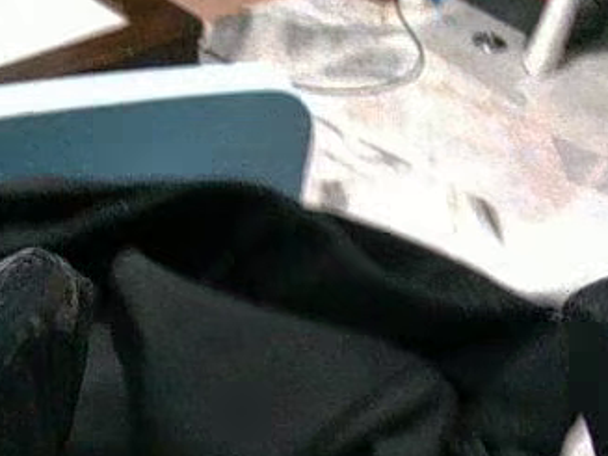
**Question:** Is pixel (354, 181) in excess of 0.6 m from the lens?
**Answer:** Yes

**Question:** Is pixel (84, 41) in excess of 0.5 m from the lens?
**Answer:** Yes

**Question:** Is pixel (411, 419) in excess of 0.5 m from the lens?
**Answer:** No

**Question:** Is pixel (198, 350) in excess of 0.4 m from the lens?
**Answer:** No

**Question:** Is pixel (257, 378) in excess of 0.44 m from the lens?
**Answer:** No

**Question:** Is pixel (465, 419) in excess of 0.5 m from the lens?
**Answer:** No

